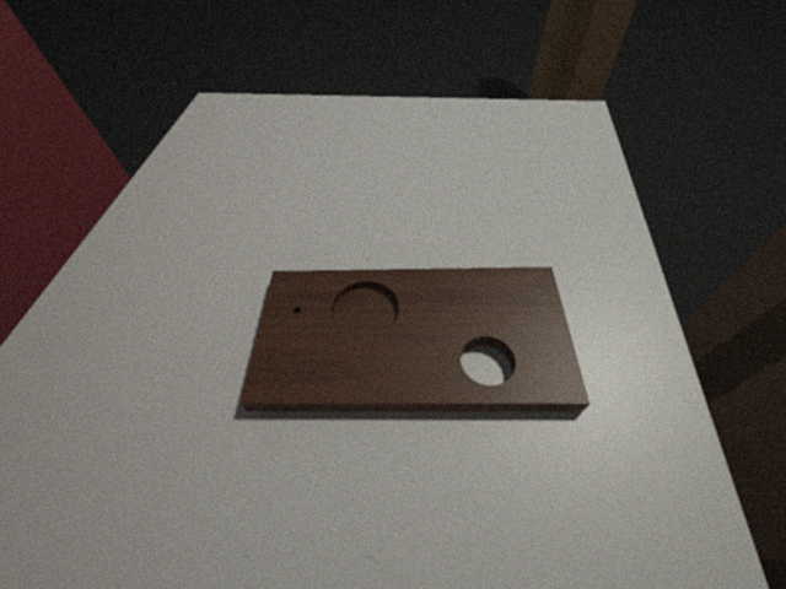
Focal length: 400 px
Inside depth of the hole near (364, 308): 0.7 centimeters
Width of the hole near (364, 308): 5.0 centimeters
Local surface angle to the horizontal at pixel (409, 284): 0°
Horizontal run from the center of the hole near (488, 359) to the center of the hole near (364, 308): 9.4 centimeters
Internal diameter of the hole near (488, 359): 3.6 centimeters
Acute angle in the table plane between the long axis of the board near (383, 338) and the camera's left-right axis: 1°
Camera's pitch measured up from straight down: 36°
